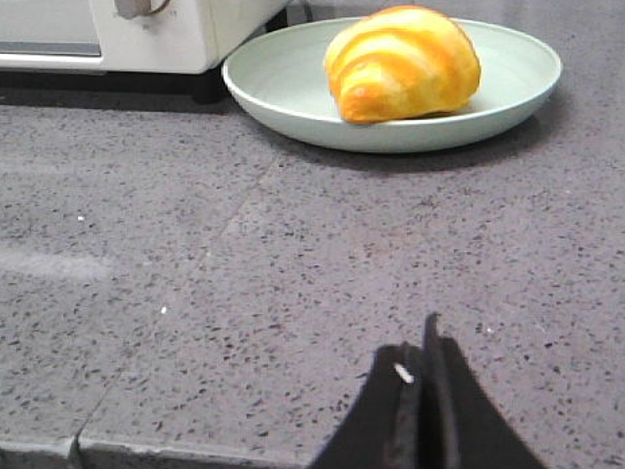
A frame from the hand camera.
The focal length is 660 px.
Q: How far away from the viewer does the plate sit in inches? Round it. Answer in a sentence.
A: In camera coordinates, the plate has a depth of 16 inches.
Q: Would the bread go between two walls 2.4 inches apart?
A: nope
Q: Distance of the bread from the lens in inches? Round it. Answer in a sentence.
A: The distance between the lens and the bread is 12 inches.
